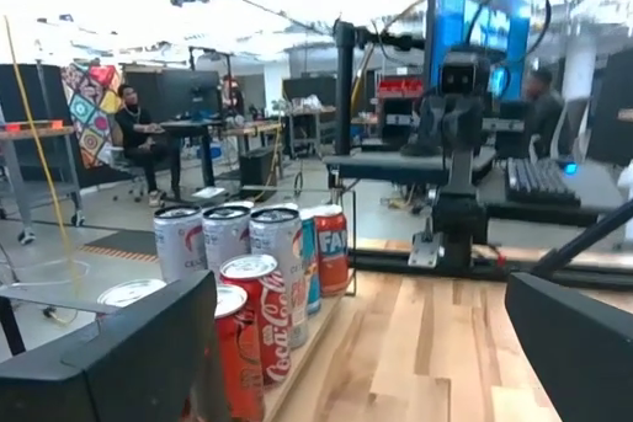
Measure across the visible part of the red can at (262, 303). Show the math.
True span ≈ 12.3 cm
Endpoints: (243, 256), (289, 368)
Span in pixels = √((289 - 243)² + (368 - 256)²) = 121 px
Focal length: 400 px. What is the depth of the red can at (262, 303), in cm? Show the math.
Distance from the camera = focal length × true span / span in pixels = 400 × 12.3 / 121 = 40.7 cm
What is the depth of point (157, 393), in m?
0.077
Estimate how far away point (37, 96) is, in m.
4.459
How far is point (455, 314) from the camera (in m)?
0.606
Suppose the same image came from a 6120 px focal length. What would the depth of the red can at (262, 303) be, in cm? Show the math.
Distance from the camera = focal length × true span / span in pixels = 6120 × 12.3 / 121 = 622.1 cm
